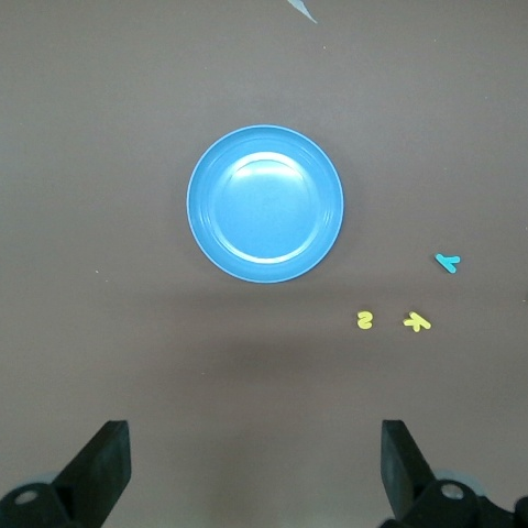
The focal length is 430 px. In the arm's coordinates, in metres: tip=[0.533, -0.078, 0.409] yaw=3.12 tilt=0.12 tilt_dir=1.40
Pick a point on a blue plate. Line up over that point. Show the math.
Blue plate: pixel (264, 189)
Going straight down, the gripper lands at: (281, 252)
Gap right in the image ≈ -0.021 m
Gap up in the image ≈ 0.083 m
Image right, in the arm's axes = (cos(yaw), sin(yaw)) = (cos(3.12), sin(3.12)) = (-1.000, 0.022)
Image up, in the arm's axes = (-sin(yaw), cos(yaw)) = (-0.022, -1.000)
Move = gap right × image right + gap up × image up = -0.021 × (-1.000, 0.022) + 0.083 × (-0.022, -1.000) = (0.019, -0.083) m
Target = tip + move = (0.533, -0.078) + (0.019, -0.083) = (0.552, -0.161) m
Length of the move = √(0.019² + (-0.083)²) = 0.085 m
Lined up before the move (within 0.02 m)? 0.085 ≥ 0.02, so no
